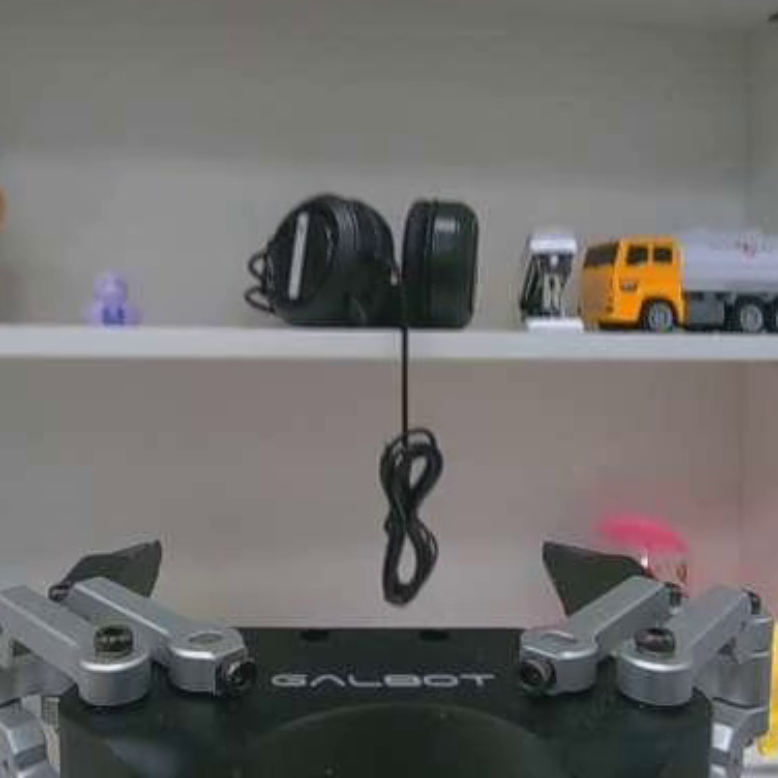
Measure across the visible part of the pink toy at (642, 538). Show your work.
Physical size ≈ 8.5 cm
Edges: (609, 517), (688, 567)
Size in the image = √((688 - 609)² + (567 - 517)²) = 93 px
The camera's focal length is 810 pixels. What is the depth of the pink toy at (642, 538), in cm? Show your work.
Distance from the camera = focal length · physical size / size in the image = 810 · 8.5 / 93 = 74.0 cm
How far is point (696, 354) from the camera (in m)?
0.583
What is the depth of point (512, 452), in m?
0.811
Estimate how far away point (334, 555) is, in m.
0.781
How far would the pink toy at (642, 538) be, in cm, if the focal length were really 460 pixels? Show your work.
Distance from the camera = focal length · physical size / size in the image = 460 · 8.5 / 93 = 42.0 cm
